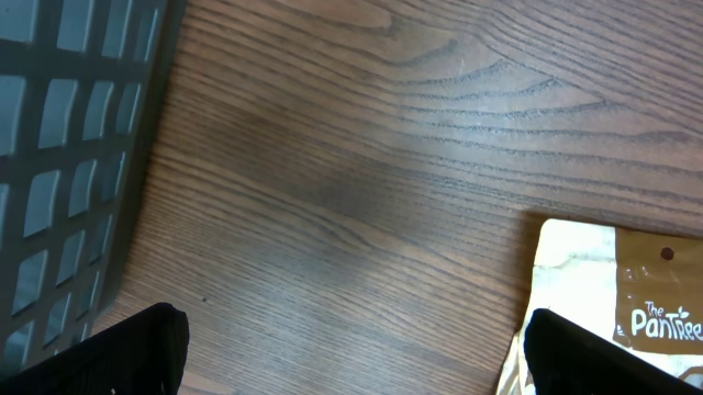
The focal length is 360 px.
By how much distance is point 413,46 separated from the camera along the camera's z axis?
20.9 centimetres

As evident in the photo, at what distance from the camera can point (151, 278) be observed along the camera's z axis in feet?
0.83

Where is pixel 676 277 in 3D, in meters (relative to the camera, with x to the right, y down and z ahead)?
(0.194, 0.047, 0.212)

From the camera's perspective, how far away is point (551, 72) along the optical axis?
0.21 metres

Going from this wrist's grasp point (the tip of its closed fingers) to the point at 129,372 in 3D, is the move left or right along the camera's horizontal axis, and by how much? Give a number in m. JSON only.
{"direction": "left", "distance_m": 0.048}

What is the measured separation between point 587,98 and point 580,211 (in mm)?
70

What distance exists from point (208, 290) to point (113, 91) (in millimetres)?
148

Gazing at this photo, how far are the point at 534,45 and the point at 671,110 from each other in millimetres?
91

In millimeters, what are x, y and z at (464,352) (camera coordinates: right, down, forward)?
(79, 110, 252)

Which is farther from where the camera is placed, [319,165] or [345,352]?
[345,352]

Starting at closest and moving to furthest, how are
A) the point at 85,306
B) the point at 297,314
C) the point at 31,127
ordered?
the point at 31,127 → the point at 85,306 → the point at 297,314

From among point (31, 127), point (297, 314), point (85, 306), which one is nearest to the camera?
point (31, 127)

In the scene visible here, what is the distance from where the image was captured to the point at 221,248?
24.5cm

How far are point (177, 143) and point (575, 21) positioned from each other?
9.87 inches

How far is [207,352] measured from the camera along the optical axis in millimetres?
265

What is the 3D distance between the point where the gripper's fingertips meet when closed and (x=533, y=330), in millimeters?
48

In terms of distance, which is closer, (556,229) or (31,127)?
(31,127)

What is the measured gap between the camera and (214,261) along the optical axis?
0.25 m

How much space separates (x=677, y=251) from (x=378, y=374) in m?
0.21

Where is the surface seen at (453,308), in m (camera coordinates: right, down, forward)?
(0.069, 0.076, 0.245)

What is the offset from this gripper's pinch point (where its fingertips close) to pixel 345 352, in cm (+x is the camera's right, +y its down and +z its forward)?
(-0.5, 7.8, 16.2)

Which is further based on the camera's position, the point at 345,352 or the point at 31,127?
the point at 345,352

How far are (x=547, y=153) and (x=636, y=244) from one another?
0.263 ft

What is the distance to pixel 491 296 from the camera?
0.24 meters

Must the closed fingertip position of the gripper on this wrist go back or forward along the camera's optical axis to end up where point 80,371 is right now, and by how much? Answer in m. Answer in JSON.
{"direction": "back", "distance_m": 0.033}

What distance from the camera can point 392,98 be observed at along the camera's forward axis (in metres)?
0.22

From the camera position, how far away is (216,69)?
218 millimetres
